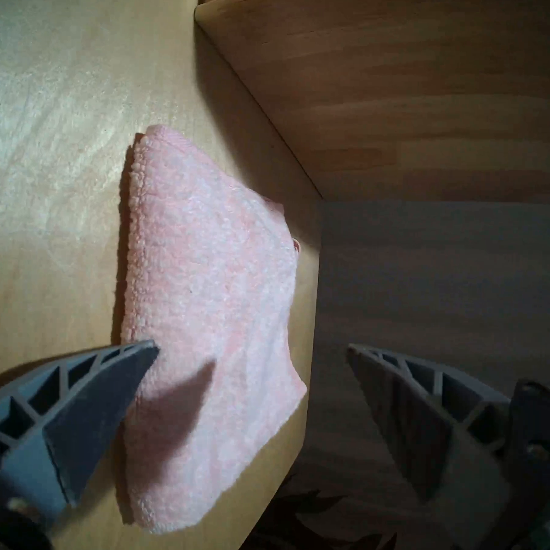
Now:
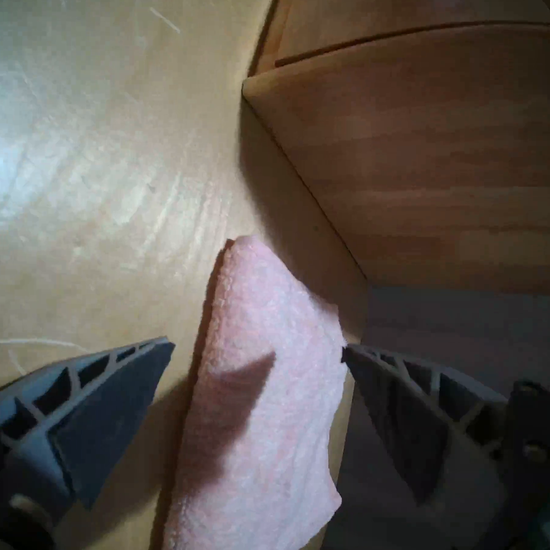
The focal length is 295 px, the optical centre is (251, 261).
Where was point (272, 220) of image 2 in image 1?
[231, 137]
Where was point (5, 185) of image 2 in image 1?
[19, 105]
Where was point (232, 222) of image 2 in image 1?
[197, 138]
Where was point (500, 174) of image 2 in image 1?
[427, 84]
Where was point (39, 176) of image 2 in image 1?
[43, 97]
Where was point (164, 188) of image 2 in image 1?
[139, 105]
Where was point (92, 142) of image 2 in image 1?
[78, 68]
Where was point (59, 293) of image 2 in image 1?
[69, 193]
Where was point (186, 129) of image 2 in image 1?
[150, 53]
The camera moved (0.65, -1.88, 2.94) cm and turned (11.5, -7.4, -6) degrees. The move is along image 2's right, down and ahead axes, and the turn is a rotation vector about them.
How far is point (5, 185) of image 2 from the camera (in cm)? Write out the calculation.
Match in image 1: (19, 105)
Lens distortion: too large to triangulate
Depth by eye ~ 6.8 cm
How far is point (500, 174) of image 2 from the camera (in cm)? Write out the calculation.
Match in image 1: (427, 84)
Lens distortion: too large to triangulate
Depth by eye ~ 15.7 cm
